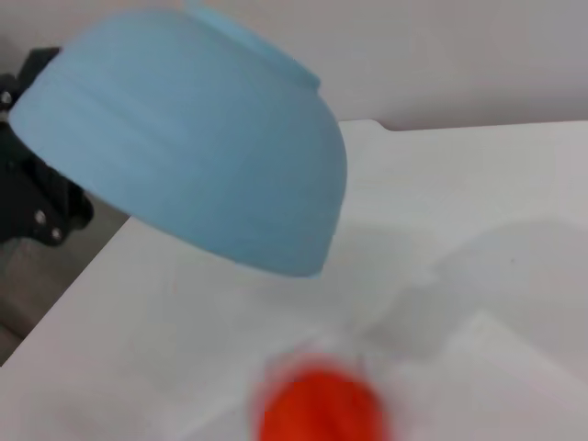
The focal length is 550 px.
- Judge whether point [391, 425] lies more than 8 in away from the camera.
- Yes
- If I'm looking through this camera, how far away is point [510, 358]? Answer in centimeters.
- Approximately 34.1 cm
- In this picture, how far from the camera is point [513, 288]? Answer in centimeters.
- Approximately 37.7 cm
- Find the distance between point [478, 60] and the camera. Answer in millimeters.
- Approximately 517 mm
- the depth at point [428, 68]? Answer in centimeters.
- Approximately 55.4 cm
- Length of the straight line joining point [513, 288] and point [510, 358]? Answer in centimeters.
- Approximately 5.5 cm
